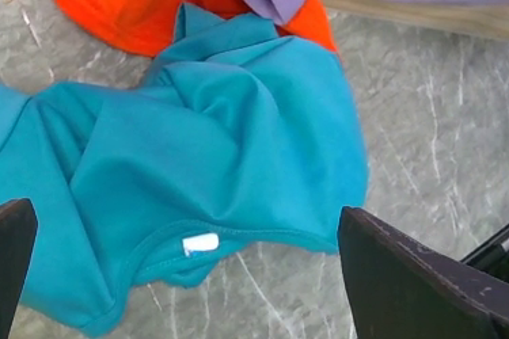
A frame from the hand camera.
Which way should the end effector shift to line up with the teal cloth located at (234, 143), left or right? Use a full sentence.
To bring the tool in line with the teal cloth located at (234, 143), nudge it right.
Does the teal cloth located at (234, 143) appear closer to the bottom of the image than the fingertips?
No.
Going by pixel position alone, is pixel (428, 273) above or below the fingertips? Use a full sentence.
Pixel (428, 273) appears below the fingertips in the photo.
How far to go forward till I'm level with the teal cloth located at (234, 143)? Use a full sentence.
The teal cloth located at (234, 143) lies ahead of the gripper tips, along the gripper axis, by 162 mm.
